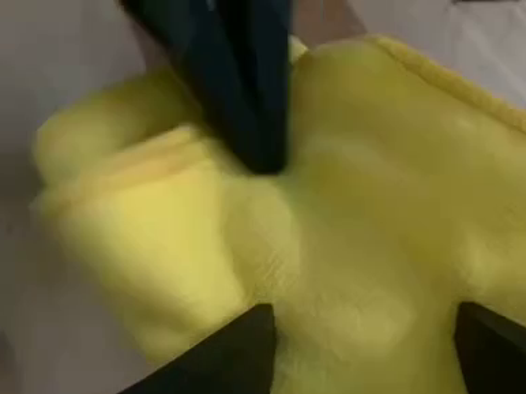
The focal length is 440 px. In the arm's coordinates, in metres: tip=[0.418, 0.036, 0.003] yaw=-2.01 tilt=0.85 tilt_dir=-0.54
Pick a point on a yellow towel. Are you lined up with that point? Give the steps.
Yellow towel: pixel (402, 259)
Where the gripper would land, going straight down: (368, 321)
Error right in the image: about 0.009 m
Error up in the image: about 0.015 m
Image right, in the arm's axes = (cos(yaw), sin(yaw)) = (cos(-2.01), sin(-2.01)) = (-0.425, -0.905)
Image up, in the arm's axes = (-sin(yaw), cos(yaw)) = (0.905, -0.425)
Move = error right * image right + error up * image up = 0.009 * (-0.425, -0.905) + 0.015 * (0.905, -0.425) = (0.010, -0.015) m
New position = tip + move = (0.418, 0.036) + (0.010, -0.015) = (0.428, 0.021) m
Length of the move = sqrt(0.010^2 + (-0.015)^2) = 0.018 m
Lined up (within 0.02 m)? 0.018 < 0.02, so yes
